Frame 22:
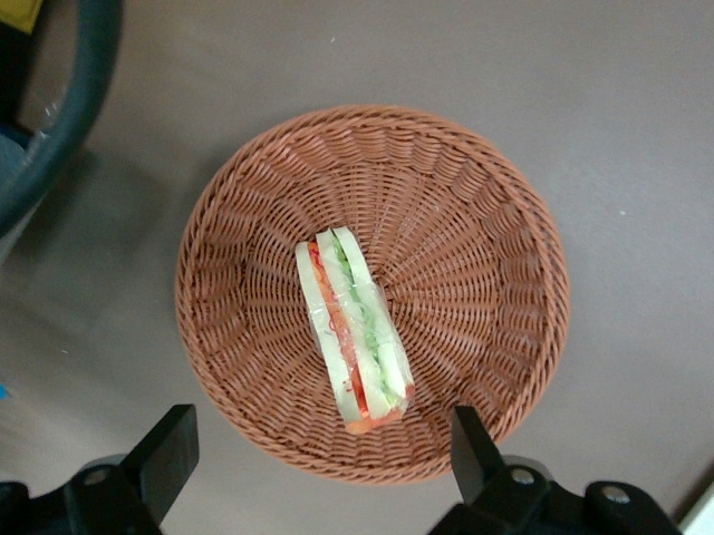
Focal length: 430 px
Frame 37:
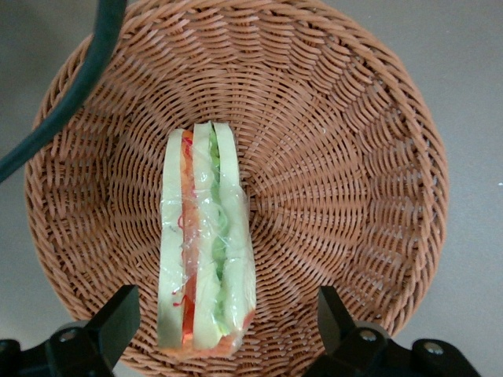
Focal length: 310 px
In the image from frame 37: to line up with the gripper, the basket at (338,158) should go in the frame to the left.
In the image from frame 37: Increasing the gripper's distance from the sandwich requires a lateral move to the right.
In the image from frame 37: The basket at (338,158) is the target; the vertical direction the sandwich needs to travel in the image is up.
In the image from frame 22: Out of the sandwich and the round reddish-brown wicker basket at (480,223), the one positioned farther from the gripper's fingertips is the round reddish-brown wicker basket.
